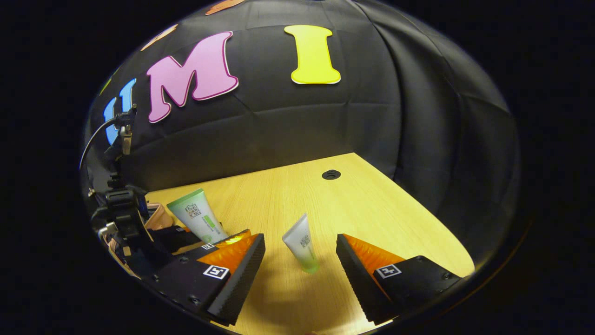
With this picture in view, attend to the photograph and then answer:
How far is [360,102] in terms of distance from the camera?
445 mm

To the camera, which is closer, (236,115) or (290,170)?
(236,115)

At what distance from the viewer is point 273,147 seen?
0.490 metres

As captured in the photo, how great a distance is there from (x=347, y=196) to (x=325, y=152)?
257 millimetres

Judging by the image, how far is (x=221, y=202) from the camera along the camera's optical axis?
0.385 m

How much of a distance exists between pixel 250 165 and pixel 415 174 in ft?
2.234

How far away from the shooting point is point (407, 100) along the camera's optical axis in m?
0.426

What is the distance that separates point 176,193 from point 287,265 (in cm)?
57.3

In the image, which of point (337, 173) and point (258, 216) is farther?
point (337, 173)

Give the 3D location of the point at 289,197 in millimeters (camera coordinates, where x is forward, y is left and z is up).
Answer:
(365, 20, -74)

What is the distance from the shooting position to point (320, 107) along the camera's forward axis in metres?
0.436

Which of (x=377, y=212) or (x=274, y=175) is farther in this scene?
(x=274, y=175)

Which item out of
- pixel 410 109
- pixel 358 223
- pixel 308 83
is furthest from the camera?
pixel 410 109

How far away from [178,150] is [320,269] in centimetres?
58.3

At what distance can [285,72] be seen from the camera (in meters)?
0.353

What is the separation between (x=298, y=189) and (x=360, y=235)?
0.218 metres

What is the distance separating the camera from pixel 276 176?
0.485 m

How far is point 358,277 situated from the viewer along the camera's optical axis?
69 millimetres

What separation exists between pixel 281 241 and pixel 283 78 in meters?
0.472

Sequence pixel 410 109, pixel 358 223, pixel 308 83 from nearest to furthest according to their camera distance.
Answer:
pixel 358 223
pixel 308 83
pixel 410 109

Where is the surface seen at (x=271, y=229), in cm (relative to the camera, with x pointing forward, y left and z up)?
(27.0, 5.2, -12.8)

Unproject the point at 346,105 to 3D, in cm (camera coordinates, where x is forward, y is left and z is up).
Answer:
(44.6, -16.4, 25.4)

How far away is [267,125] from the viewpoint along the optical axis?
441 mm
